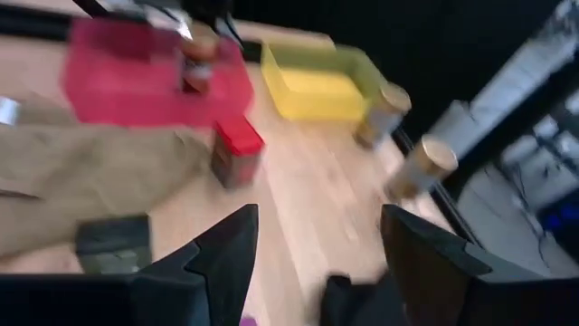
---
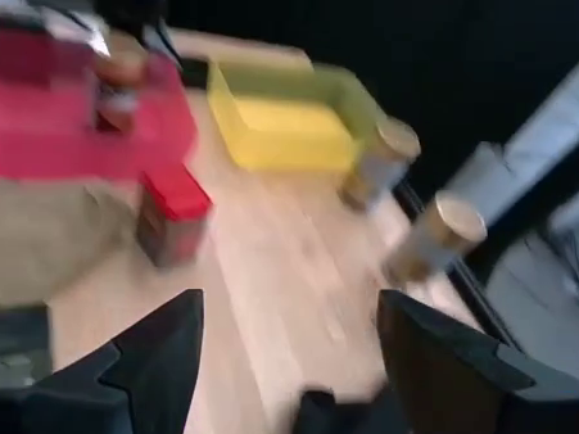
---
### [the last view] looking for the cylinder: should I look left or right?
Right.

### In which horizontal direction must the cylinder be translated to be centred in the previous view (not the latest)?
Left.

